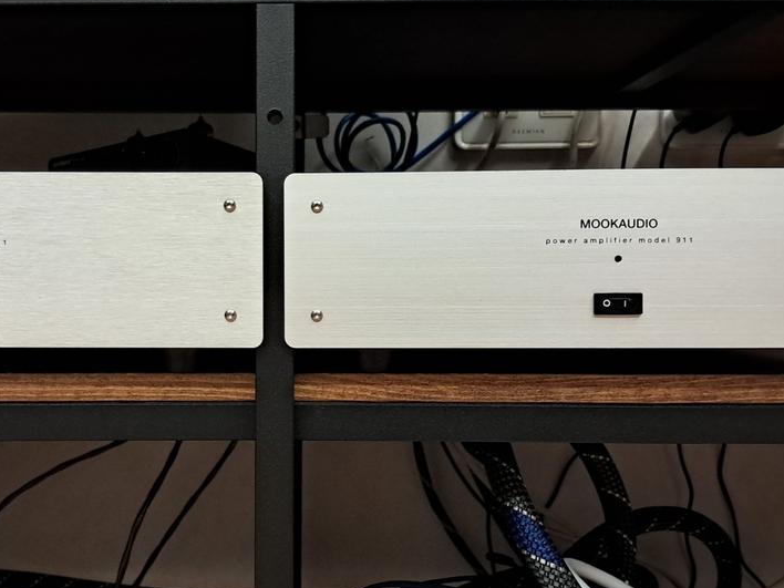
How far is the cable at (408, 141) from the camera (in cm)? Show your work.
Endpoints: (318, 148), (478, 114)
True size ≈ 16.8 cm
Size in the image = √((478 − 318)² + (148 − 114)²) = 164 px
Focal length ≈ 1110 px
Depth = focal length × true size / size in the image = 1110 × 16.8 / 164 = 113.7 cm
